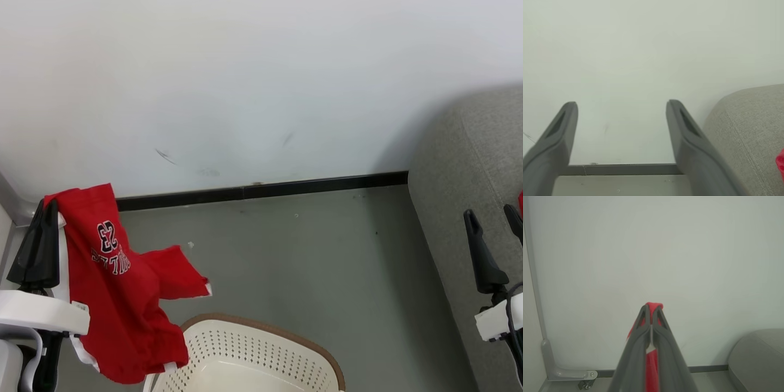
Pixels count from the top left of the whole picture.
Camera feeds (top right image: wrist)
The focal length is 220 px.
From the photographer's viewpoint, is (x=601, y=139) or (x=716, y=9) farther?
(x=601, y=139)

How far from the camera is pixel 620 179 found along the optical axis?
717mm

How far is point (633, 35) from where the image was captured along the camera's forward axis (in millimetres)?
506

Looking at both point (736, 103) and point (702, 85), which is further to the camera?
point (702, 85)

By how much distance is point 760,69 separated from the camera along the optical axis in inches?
21.81

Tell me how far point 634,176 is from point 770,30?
1.774 feet

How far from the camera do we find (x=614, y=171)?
0.722 meters

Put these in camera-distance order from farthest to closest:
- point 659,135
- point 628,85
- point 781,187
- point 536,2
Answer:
point 659,135, point 628,85, point 536,2, point 781,187

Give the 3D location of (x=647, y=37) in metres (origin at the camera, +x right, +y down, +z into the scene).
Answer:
(-0.014, -0.135, 0.511)

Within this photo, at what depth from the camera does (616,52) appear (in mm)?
524

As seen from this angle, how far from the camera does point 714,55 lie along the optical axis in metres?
0.535

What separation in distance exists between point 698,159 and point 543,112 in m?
0.626

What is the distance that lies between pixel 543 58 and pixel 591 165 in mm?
383

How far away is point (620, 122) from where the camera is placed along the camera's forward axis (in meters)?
0.630

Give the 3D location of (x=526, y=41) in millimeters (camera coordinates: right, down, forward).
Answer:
(-309, -140, 502)

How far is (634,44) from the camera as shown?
51.6 centimetres

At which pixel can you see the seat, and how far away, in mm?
(750, 128), 397 mm

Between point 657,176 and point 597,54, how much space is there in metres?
0.433
